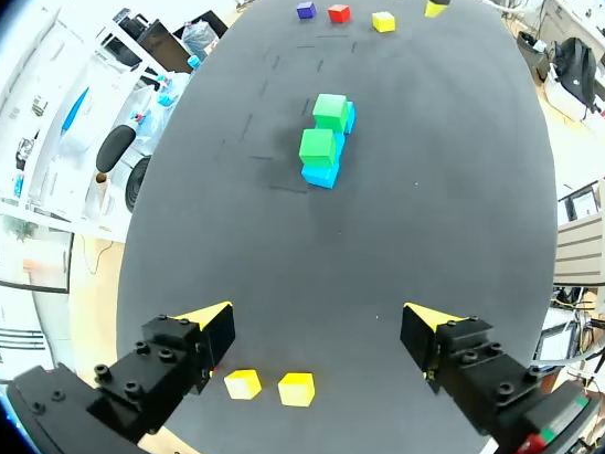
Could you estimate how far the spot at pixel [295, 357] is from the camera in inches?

9.3in

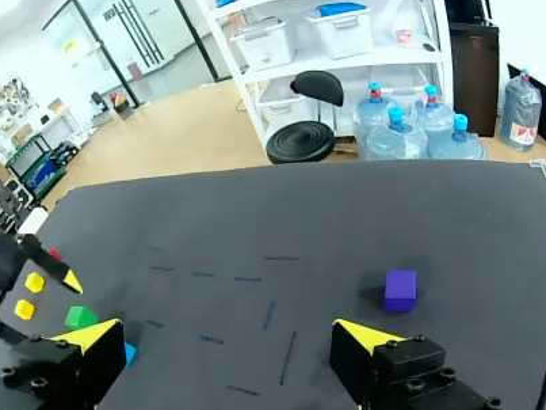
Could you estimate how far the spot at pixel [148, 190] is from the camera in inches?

22.0in

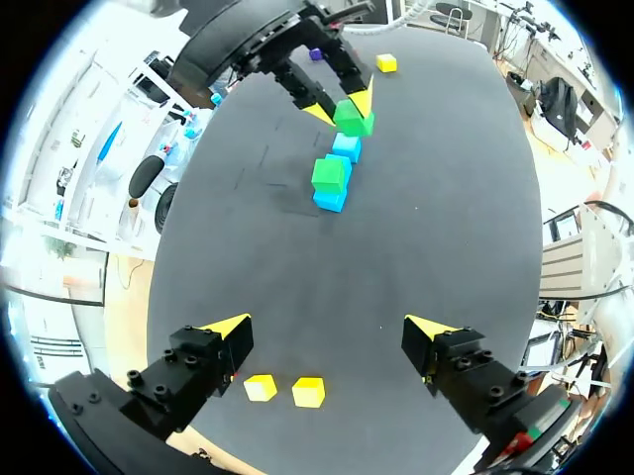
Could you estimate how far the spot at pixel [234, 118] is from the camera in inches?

14.1in

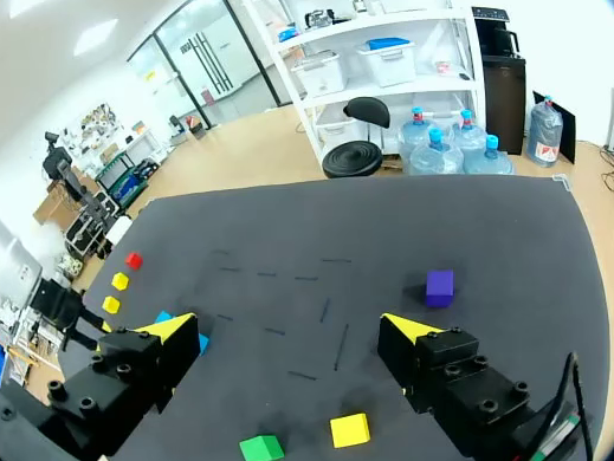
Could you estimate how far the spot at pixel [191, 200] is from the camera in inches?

25.5in

